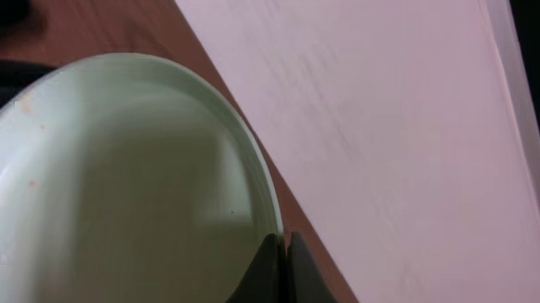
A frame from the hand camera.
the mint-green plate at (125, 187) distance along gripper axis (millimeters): 54
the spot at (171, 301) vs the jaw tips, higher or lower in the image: lower
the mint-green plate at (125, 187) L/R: left
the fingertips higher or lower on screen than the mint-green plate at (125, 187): lower
